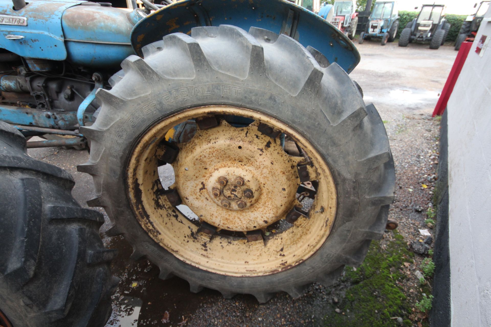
Estimate the distance between the camera and the red metal post at 453,78. Give it in feet. Looks like 13.5 ft.
Figure out whether the spot at pixel 322,135 or the spot at pixel 26,92 is nearer the camera. The spot at pixel 322,135 is in front.
what is distance between the red metal post at 453,78 and the spot at pixel 322,135
Give it in feet. I'd say 12.3 ft.
How far apart are the spot at pixel 26,92 and the spot at pixel 190,101 in real space, point to point in feet? Roughly 5.1 ft in a straight line.
Which one is deeper in the image, the spot at pixel 247,15 or the spot at pixel 190,101? Looks like the spot at pixel 247,15.
